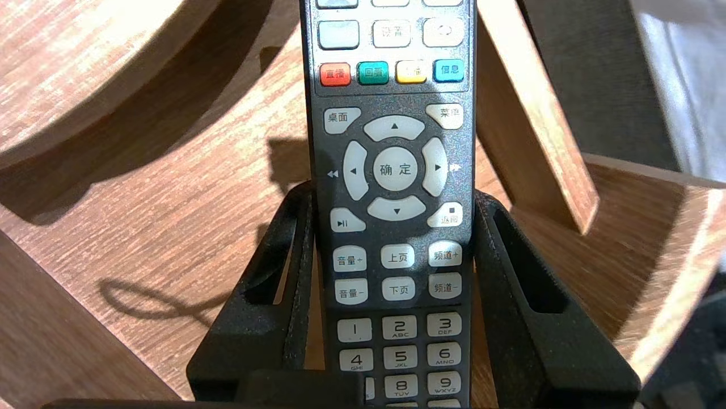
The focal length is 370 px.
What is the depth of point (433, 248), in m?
0.09
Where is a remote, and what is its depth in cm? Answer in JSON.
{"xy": [387, 47], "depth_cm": 8.4}
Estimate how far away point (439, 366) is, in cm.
10.0
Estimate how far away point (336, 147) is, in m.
0.09
